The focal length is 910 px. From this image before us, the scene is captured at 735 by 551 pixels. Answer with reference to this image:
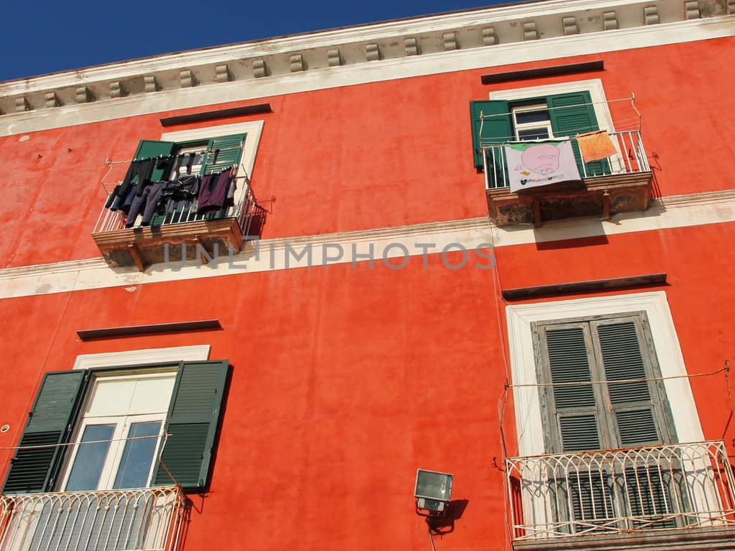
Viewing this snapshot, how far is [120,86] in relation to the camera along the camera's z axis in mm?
14754

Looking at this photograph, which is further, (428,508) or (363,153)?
(363,153)

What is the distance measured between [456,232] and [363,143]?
2.49 meters

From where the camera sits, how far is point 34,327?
36.8 ft

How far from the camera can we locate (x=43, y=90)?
14930mm

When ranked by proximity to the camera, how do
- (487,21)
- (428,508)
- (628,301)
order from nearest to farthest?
1. (428,508)
2. (628,301)
3. (487,21)

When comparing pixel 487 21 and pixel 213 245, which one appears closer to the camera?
pixel 213 245

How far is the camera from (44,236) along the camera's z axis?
1266 centimetres

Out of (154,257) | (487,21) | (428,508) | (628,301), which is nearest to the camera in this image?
(428,508)

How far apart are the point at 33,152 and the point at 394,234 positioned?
21.4 ft

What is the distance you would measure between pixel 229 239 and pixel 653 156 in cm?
546

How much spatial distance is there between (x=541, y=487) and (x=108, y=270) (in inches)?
249

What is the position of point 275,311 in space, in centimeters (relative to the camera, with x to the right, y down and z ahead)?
(-109, 43, 1071)

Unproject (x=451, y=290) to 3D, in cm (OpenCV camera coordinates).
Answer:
(95, 17, 1042)

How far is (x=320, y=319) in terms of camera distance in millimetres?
10479

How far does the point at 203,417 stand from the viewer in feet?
31.5

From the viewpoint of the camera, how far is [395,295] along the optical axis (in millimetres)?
10533

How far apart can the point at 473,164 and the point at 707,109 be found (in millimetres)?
3145

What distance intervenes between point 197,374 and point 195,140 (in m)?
4.97

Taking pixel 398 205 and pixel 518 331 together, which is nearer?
pixel 518 331

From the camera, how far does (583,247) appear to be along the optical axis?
34.9ft

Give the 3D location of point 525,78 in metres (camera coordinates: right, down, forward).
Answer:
(2.32, -2.90, 13.45)

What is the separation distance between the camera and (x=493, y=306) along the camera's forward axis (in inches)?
400
